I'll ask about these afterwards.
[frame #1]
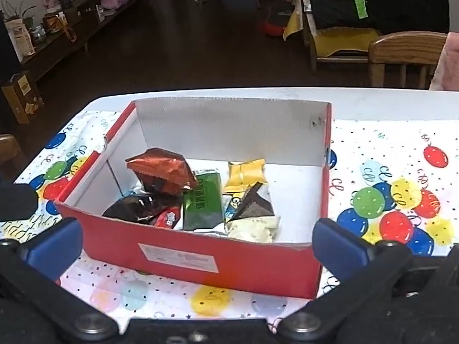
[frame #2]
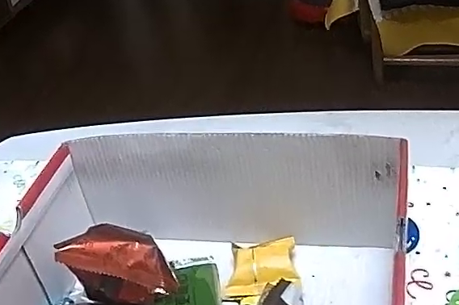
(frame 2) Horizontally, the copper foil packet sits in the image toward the left.
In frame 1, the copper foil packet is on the left.
